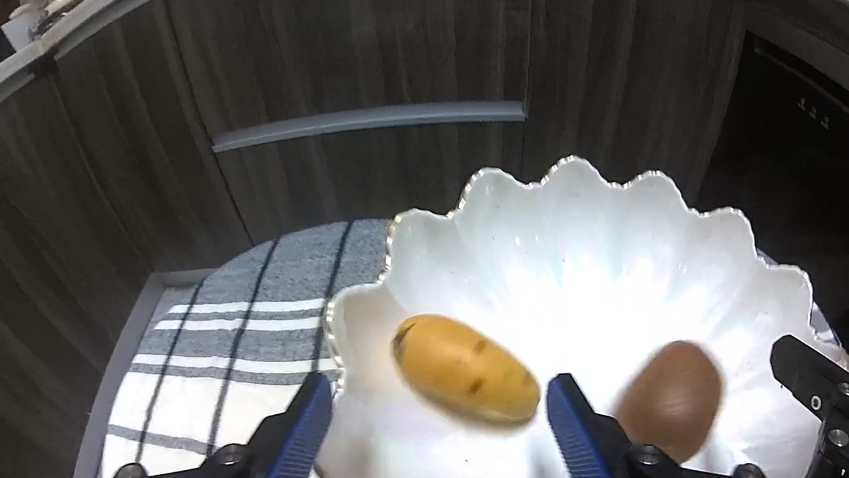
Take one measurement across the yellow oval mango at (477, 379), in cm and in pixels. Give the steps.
Actual span ≈ 7.9 cm
Edge pixels: (395, 334), (535, 412)
Apparent span = √((535 - 395)² + (412 - 334)²) = 160 px
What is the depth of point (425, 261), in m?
0.210
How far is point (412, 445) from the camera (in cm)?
17.0
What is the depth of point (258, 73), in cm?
52.5
